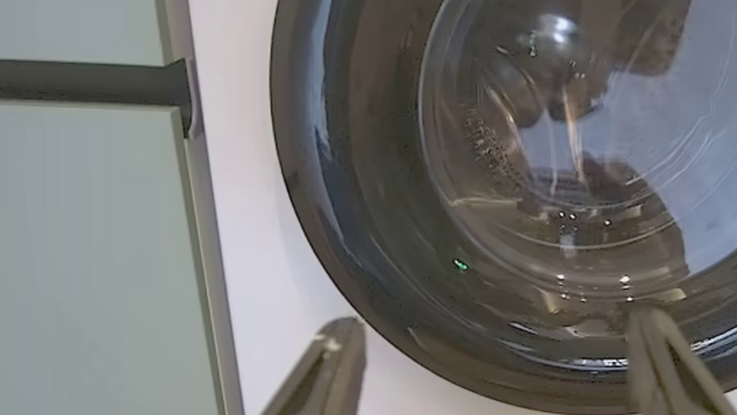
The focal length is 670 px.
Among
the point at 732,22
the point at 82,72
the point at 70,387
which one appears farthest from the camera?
the point at 70,387

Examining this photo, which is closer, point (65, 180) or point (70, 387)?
point (65, 180)

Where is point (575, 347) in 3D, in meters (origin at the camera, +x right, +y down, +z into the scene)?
(0.167, 0.115, 0.521)

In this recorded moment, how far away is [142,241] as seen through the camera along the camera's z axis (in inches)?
22.18

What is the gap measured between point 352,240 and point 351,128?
0.083 meters

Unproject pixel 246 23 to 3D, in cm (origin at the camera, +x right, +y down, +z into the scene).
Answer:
(-7.7, -12.1, 47.4)

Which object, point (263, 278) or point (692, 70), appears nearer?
point (692, 70)

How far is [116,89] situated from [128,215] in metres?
0.097

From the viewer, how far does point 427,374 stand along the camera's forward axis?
57.2 cm

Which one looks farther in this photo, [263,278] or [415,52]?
[263,278]

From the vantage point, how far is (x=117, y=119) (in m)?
0.523

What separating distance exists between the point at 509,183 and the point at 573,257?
0.083 meters

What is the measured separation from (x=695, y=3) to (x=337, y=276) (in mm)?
326

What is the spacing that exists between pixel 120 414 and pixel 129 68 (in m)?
0.319

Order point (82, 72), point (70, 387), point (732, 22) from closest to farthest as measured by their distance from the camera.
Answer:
point (732, 22)
point (82, 72)
point (70, 387)

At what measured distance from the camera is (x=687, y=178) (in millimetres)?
494

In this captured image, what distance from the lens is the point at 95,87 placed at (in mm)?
517

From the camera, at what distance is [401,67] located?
469 mm

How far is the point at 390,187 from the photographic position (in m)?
0.501

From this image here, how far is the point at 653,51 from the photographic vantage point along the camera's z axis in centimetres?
46.2

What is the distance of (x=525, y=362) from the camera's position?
20.71 inches

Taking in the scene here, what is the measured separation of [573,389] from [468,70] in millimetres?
270

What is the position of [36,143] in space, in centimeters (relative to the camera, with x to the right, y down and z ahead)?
(-23.4, -4.5, 53.9)
